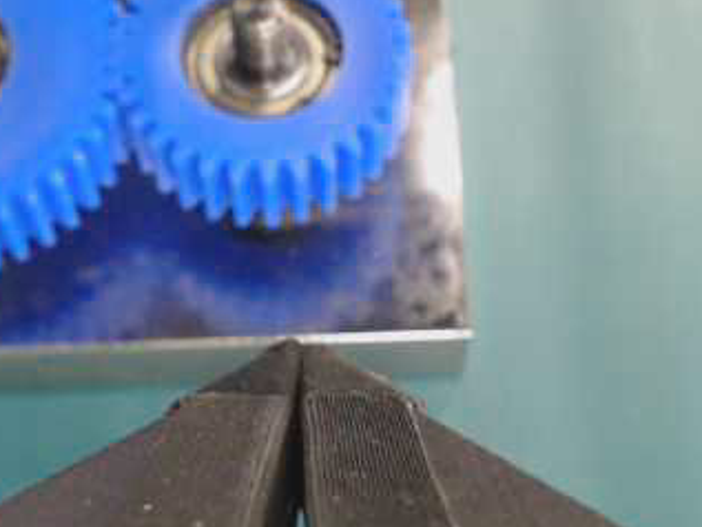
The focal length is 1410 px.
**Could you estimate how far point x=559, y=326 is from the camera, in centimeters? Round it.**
34 cm

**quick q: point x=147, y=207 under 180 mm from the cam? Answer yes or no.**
No

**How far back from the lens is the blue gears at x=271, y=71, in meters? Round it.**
0.29 m

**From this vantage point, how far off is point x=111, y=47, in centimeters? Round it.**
30 cm

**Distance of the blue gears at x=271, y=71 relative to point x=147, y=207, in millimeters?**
58 mm

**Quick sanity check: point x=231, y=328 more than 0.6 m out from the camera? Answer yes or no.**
No

